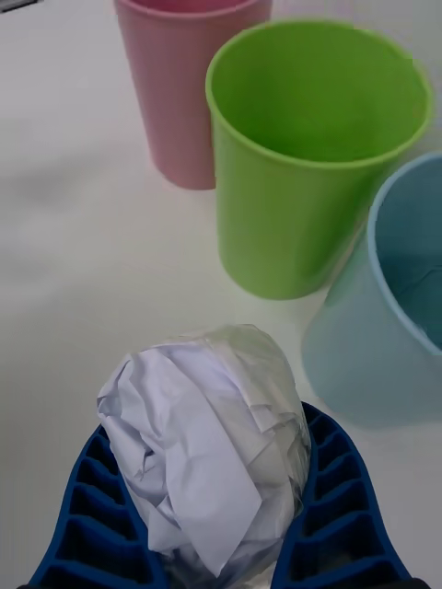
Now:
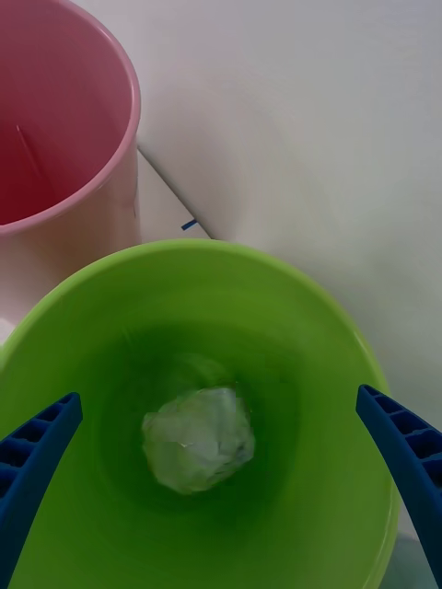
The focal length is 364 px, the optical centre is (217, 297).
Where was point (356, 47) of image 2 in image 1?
out of view
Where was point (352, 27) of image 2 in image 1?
out of view
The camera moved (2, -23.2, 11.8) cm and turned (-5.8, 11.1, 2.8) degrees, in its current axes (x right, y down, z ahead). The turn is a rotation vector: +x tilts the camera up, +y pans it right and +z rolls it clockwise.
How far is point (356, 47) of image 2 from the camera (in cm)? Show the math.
Match in image 1: out of view, so can't triangulate
Depth by eye ≈ 17.7 cm
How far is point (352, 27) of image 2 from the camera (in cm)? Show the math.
Match in image 1: out of view, so can't triangulate
Depth by eye ≈ 17.4 cm
